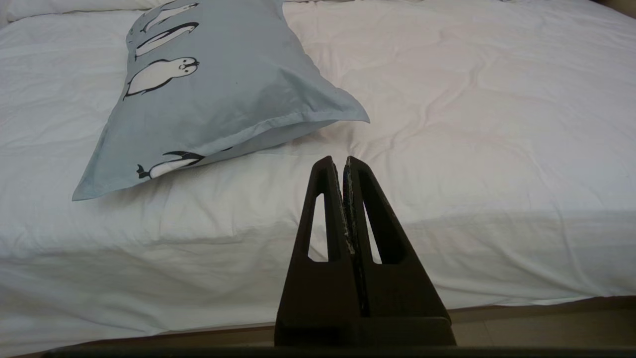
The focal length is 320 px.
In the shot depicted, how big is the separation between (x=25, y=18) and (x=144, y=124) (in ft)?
3.204

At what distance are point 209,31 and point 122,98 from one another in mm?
162

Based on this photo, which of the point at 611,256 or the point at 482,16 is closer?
the point at 611,256

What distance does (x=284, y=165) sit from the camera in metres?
0.490

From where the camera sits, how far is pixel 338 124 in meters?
0.573

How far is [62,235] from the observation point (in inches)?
17.09

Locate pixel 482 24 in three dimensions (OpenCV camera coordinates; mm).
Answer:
(495, -472, 960)

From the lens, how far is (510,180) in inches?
19.21

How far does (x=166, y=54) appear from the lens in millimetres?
465

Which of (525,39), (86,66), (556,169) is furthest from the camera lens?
(525,39)

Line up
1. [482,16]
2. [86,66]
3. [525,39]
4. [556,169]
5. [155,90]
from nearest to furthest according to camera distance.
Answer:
[155,90]
[556,169]
[86,66]
[525,39]
[482,16]

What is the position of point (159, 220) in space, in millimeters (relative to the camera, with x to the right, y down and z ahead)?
(-222, 55, 444)

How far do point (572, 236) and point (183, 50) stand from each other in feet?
2.098

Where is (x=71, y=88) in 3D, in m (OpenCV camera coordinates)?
(-0.526, -0.195, 0.672)

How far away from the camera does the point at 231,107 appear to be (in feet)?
1.375

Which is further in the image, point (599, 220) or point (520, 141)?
point (520, 141)

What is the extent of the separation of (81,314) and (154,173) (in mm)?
313

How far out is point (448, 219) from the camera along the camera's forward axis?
0.462 m

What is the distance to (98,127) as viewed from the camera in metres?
0.570

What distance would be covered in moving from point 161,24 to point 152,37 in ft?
0.145

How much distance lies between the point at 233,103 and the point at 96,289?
0.364 meters

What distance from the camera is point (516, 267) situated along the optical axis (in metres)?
0.505

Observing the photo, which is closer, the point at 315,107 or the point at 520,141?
the point at 315,107
